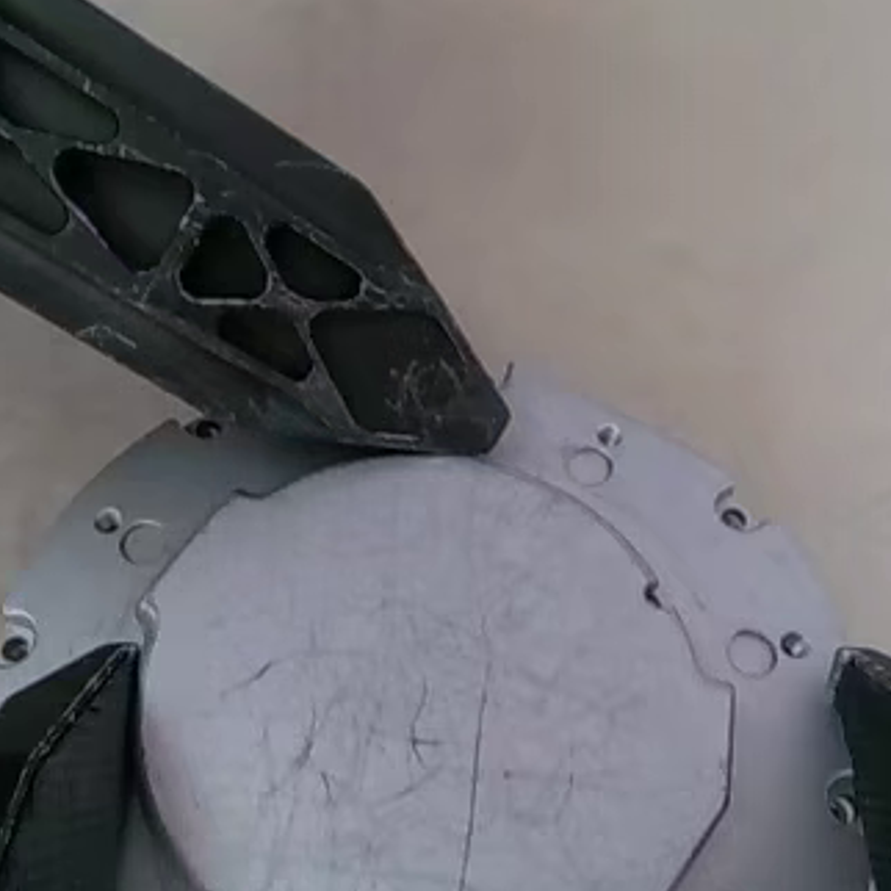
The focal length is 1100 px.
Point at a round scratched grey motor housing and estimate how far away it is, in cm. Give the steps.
Position in the image: (496, 886)
Edges: (129, 848), (840, 742)
Size in pixels = √((840 - 129)² + (848 - 742)²) = 719 px
Physical size ≈ 6.5 cm
Depth = focal length · physical size / size in pixels = 1100 · 6.5 / 719 = 9.9 cm
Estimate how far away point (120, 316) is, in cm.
10.4
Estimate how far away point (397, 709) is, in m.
0.098
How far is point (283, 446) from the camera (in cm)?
11.9
